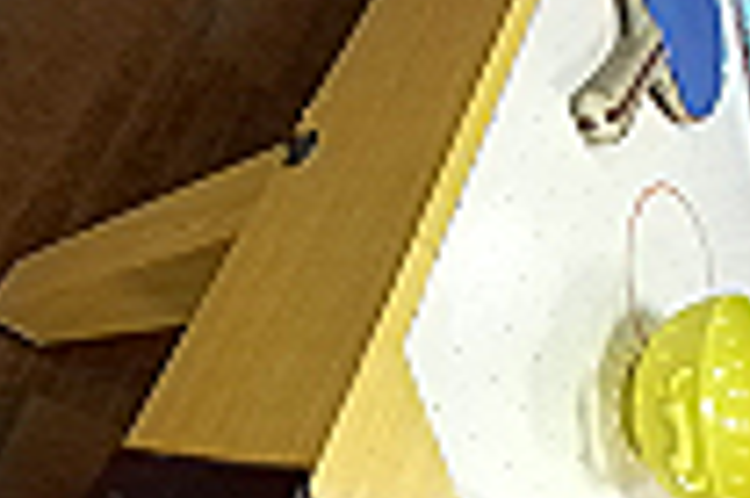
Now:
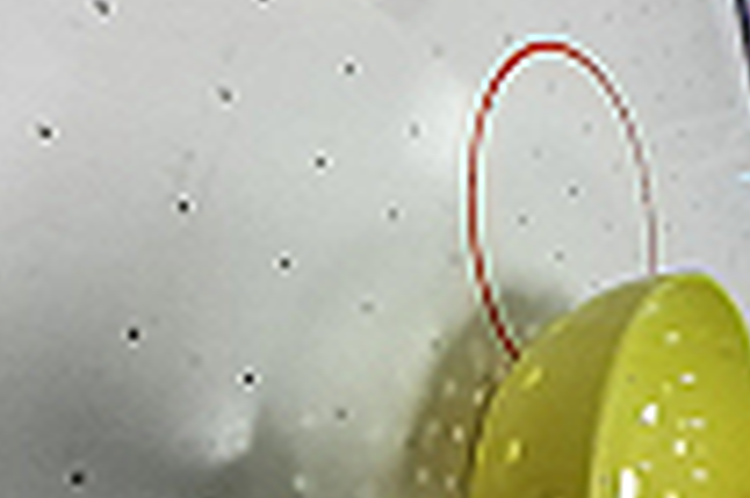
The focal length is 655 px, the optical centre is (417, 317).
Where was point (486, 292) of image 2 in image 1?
[634, 305]
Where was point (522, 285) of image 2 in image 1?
[650, 308]
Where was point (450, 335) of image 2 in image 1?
[619, 321]
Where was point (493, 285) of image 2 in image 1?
[638, 303]
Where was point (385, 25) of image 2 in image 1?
[599, 172]
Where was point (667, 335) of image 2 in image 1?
[727, 339]
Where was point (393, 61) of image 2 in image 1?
[601, 188]
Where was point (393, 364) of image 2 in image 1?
[596, 326]
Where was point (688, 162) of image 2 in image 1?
[735, 263]
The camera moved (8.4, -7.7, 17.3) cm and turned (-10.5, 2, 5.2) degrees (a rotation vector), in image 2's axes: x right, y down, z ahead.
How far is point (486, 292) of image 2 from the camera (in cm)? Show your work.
Match in image 1: (634, 305)
Lens distortion: small
With the camera's turn undone = (634, 305) rotated by (10.5, -2, -5.2) degrees = (606, 165)
Shift in y = 165 - 292 = -127 px
Pixels from centre = 165 - 317 = -152 px
Depth = (focal length * move down - pixels from centre * move ahead) / shift = (655 * (-7.7) - (-152) * 17.3) / (-127) = (-5043.5 - (-2629.6)) / (-127) = -2413.9 / (-127) = 19.0 cm
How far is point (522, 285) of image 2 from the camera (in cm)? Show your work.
Match in image 1: (650, 308)
Lens distortion: small
With the camera's turn undone = (650, 308) rotated by (10.5, -2, -5.2) degrees = (622, 167)
Shift in y = 167 - 285 = -118 px
Pixels from centre = 167 - 317 = -150 px
Depth = (focal length * move down - pixels from centre * move ahead) / shift = (655 * (-7.7) - (-150) * 17.3) / (-118) = (-5043.5 - (-2595)) / (-118) = -2448.5 / (-118) = 20.8 cm
